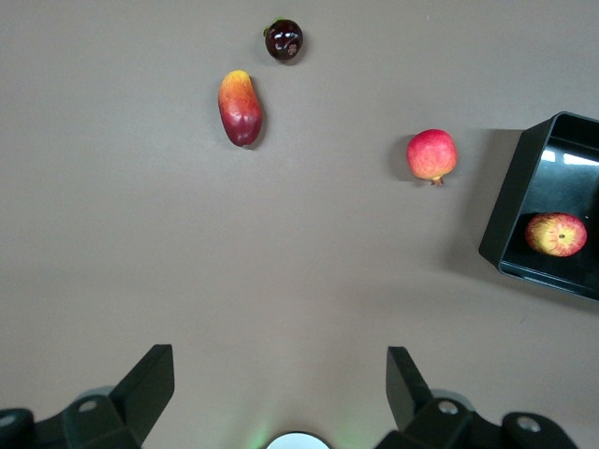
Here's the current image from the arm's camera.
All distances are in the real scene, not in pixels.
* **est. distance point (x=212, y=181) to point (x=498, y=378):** 63.0 cm
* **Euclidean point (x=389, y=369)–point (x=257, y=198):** 53.1 cm
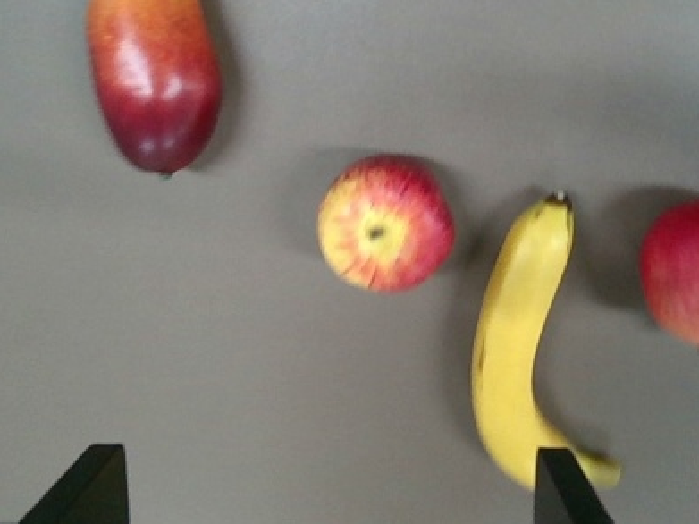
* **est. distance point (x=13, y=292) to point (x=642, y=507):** 43.7 cm
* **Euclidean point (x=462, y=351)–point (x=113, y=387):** 23.5 cm
